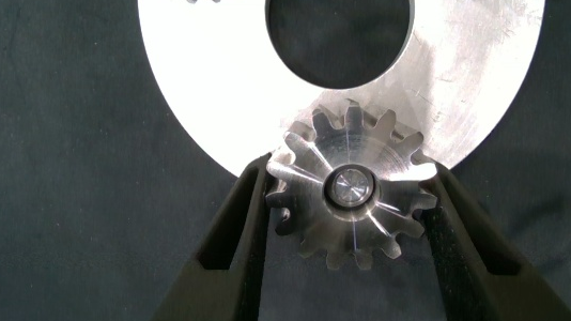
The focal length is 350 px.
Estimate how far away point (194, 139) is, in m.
0.133
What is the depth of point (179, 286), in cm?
7.2
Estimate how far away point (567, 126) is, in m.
0.136
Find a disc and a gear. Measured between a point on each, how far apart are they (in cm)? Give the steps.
Disc: at (237, 97), depth ≈ 12.8 cm
Gear: at (350, 172), depth ≈ 10.1 cm
Difference in the image plane ≈ 4.8 cm
Depth difference = 12.8 − 10.1 = 2.7 cm
Distance = √(difference in the image plane² + depth difference²) = √(4.8² + 2.7²) = 5.5 cm
